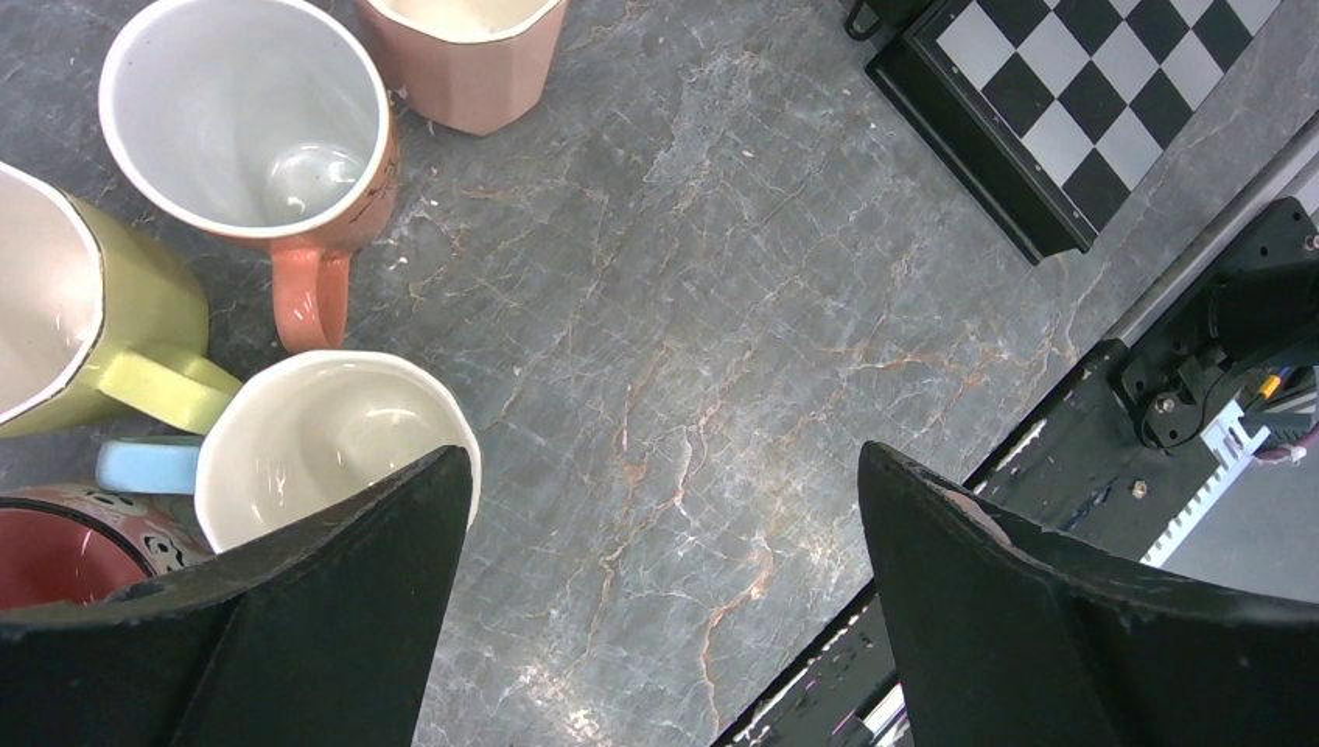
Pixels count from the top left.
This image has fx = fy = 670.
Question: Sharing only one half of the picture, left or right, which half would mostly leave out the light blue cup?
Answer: right

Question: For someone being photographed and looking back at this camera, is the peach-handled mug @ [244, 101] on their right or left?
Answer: right

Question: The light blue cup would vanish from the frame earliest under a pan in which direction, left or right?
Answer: right

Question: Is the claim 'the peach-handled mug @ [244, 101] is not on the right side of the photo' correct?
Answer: yes

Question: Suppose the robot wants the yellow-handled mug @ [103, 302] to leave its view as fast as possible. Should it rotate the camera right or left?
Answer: right

